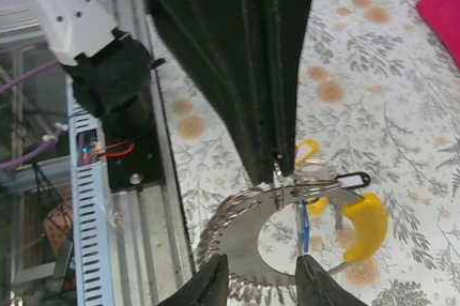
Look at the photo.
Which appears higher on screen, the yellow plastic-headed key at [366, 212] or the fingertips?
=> the yellow plastic-headed key at [366, 212]
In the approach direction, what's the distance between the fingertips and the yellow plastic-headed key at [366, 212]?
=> about 4.4 centimeters
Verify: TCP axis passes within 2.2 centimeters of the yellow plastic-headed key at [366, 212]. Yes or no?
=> no
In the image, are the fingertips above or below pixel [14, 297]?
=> above
